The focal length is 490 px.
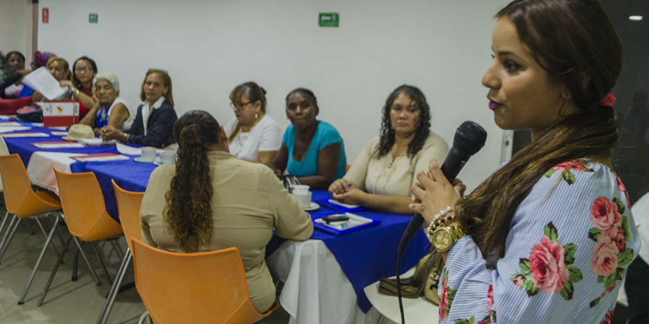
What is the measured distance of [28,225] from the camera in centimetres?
415

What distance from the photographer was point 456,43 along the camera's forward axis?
392 centimetres

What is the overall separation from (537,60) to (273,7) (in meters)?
4.77

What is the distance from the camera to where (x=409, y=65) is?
13.8 ft

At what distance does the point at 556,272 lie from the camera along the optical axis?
684 mm

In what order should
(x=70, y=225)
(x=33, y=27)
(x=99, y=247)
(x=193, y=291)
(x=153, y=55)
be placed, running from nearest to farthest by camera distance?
1. (x=193, y=291)
2. (x=70, y=225)
3. (x=99, y=247)
4. (x=153, y=55)
5. (x=33, y=27)

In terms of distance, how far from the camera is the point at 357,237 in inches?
80.0

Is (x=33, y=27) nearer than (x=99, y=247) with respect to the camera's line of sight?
No

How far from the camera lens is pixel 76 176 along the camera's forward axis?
106 inches

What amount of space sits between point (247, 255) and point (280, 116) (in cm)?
347

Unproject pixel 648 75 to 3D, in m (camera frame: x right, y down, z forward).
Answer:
(1.98, -0.53, 3.02)

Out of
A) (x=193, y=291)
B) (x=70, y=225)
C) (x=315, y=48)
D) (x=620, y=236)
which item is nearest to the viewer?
(x=620, y=236)

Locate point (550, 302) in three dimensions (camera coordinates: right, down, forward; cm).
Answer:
(31, 19, 69)

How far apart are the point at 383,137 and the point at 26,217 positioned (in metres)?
2.36

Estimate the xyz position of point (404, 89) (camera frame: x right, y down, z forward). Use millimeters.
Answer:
(442, -400, 2740)

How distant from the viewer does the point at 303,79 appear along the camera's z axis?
501 centimetres

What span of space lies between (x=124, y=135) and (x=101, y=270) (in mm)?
1202

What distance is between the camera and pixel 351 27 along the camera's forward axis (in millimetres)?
4582

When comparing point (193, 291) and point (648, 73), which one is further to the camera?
point (648, 73)

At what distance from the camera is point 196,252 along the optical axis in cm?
189

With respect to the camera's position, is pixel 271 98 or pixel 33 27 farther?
pixel 33 27

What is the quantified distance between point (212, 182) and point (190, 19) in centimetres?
471

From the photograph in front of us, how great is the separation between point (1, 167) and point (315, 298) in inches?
96.0
